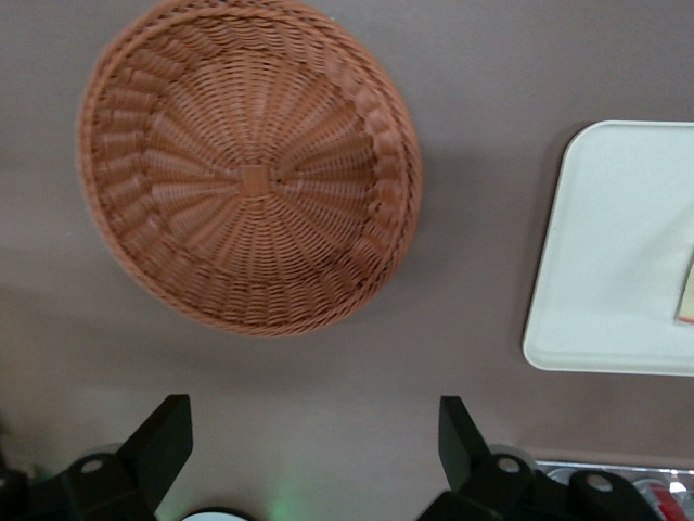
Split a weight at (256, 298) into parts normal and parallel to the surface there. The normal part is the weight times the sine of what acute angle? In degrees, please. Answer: roughly 40 degrees
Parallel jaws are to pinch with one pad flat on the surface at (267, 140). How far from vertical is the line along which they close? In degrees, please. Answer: roughly 1 degree
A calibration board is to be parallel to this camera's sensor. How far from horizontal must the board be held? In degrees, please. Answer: roughly 24 degrees
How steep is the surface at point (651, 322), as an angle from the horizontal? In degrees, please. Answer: roughly 0 degrees
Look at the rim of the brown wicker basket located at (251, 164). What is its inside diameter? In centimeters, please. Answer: roughly 27.4 centimeters
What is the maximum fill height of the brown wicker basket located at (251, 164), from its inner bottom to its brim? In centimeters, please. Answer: roughly 4.9 centimeters
